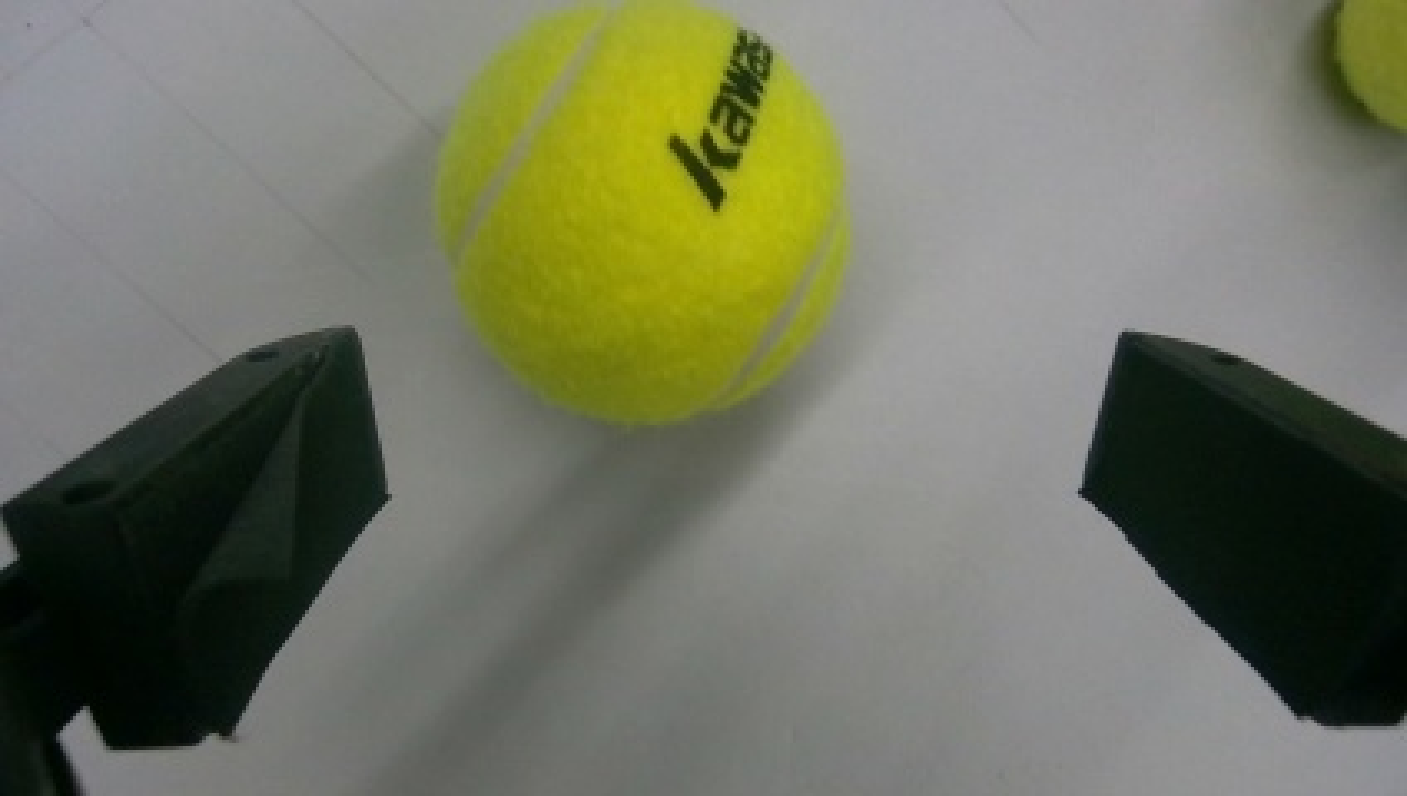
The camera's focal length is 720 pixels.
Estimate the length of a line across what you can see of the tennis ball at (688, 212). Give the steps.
Actual span: about 6.2 cm
Edges: (436, 212), (847, 212)
Apparent span = 847 - 436 = 411 px
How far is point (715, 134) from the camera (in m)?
0.094
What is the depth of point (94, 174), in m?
0.136
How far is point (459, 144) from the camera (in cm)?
10.2
